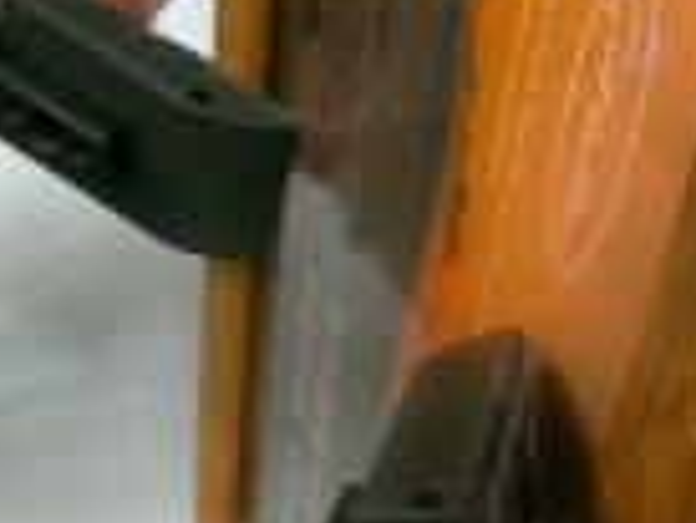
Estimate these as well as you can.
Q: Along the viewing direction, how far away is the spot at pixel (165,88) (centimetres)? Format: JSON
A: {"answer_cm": 14.1}
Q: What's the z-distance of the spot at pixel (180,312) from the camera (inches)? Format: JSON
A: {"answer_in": 12.2}
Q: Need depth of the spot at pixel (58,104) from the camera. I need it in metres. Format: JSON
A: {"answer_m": 0.144}
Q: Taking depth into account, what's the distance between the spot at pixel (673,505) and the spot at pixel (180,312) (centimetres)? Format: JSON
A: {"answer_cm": 24.2}
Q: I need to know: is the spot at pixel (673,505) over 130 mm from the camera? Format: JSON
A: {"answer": false}
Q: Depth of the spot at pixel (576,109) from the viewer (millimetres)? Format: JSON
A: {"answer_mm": 92}
